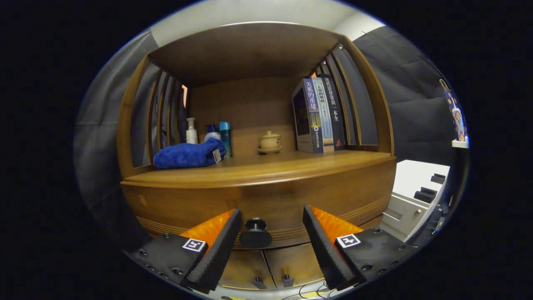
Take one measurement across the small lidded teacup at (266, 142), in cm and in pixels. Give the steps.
Actual size ≈ 7.5 cm
Opposite edges: (259, 143), (279, 141)
Size in pixels = √((279 − 259)² + (143 − 141)²) = 20 px
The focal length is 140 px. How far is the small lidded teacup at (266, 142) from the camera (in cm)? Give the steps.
Distance = focal length × actual size / size in pixels = 140 × 7.5 / 20 = 52.5 cm
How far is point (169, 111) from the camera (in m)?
0.362
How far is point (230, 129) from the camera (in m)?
0.558
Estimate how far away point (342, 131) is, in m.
0.374
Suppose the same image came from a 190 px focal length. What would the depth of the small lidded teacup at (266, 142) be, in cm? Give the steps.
Distance = focal length × actual size / size in pixels = 190 × 7.5 / 20 = 71.2 cm
